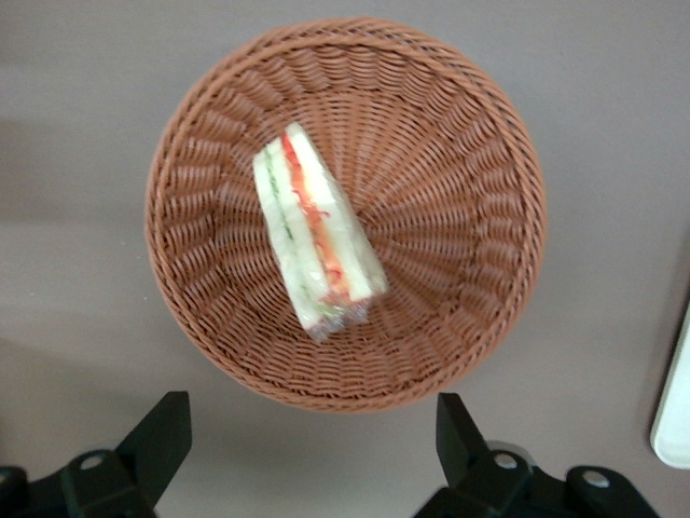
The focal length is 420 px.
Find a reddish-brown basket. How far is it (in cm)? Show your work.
Location: (474, 131)
Edge pixels: (146, 215), (544, 215)
Apparent size = 544 - 146 = 398 px
Physical size ≈ 28.7 cm
Distance = focal length × physical size / apparent size = 420 × 28.7 / 398 = 30.3 cm
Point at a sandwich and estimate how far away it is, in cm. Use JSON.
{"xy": [316, 240], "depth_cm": 25.7}
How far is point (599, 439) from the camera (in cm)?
41.5
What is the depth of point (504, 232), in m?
0.32
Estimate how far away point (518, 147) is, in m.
0.28
